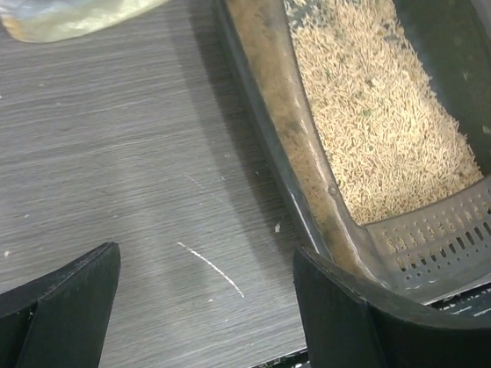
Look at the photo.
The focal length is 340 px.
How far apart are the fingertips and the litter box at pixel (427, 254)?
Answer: 21.0 centimetres
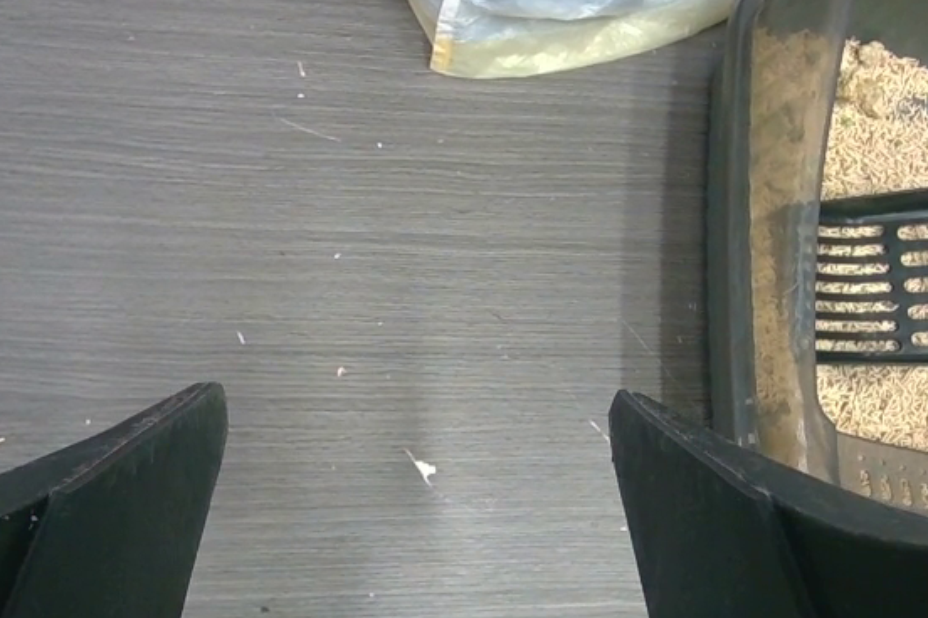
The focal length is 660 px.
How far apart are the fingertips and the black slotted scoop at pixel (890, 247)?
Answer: 37.0 centimetres
